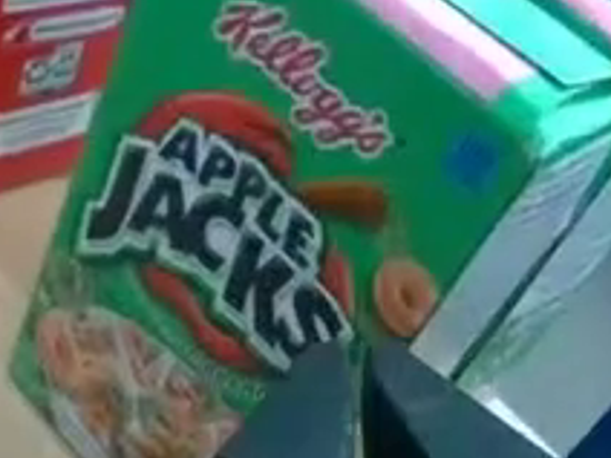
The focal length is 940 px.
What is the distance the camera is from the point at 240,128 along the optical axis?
14.8cm

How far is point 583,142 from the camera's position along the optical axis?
13.2 cm

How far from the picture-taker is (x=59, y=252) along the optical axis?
0.184 metres

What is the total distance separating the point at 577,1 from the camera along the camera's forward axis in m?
0.172

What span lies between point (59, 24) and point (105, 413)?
0.093m

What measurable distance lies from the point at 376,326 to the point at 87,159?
0.065 metres

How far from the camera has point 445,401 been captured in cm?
8.9

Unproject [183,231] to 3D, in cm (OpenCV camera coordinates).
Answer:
(-2.1, 0.0, 16.1)

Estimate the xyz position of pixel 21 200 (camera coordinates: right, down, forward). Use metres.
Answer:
(-0.077, -0.008, 0.253)

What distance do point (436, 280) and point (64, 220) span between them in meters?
0.081

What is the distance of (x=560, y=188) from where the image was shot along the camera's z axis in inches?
5.40

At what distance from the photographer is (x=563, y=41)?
0.139 meters

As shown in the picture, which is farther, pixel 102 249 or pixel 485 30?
pixel 102 249

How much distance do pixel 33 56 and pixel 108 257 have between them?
0.072 meters

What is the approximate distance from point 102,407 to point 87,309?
0.021 metres

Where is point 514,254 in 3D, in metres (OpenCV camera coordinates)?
(0.032, 0.004, 0.144)

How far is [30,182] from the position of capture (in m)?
0.259

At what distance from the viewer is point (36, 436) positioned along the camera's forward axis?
0.658ft

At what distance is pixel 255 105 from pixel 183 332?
46 millimetres

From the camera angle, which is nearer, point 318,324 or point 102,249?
point 318,324
